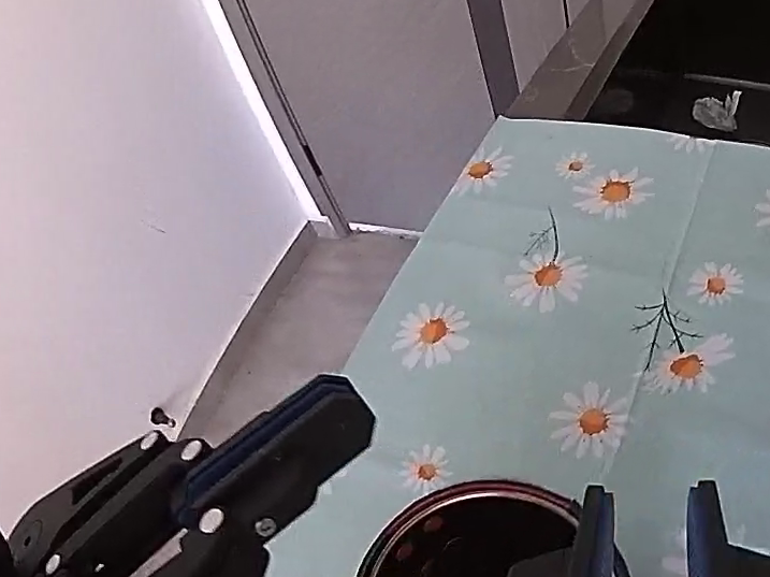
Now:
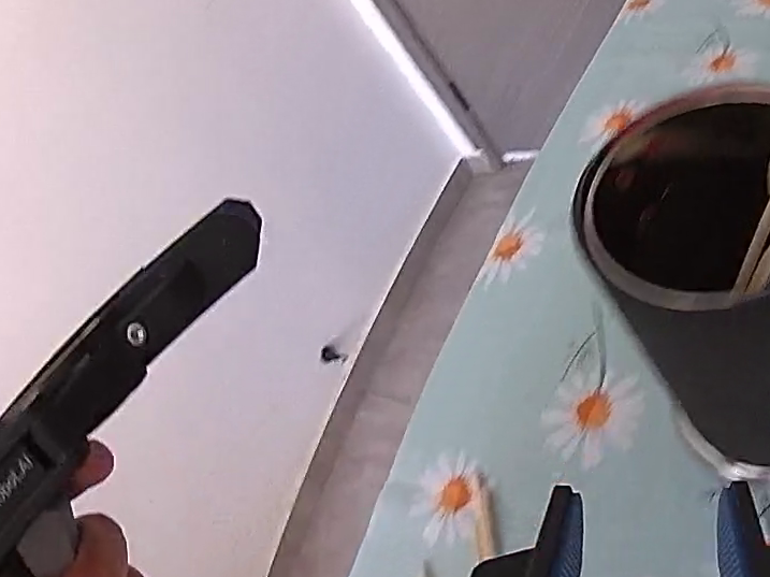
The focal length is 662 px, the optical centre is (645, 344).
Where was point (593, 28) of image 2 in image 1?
[452, 116]
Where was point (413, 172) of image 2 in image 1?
[259, 232]
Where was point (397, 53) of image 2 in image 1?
[259, 105]
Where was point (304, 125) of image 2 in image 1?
[156, 174]
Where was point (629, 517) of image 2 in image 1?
out of view
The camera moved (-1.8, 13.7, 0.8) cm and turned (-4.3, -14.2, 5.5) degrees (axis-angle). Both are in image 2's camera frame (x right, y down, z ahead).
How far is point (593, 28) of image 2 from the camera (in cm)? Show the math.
Match in image 1: (452, 116)
Lens distortion: too large to triangulate
Depth ≈ 135.5 cm
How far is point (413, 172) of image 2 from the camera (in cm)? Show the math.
Match in image 1: (259, 232)
Lens distortion: too large to triangulate
Depth ≈ 173.7 cm
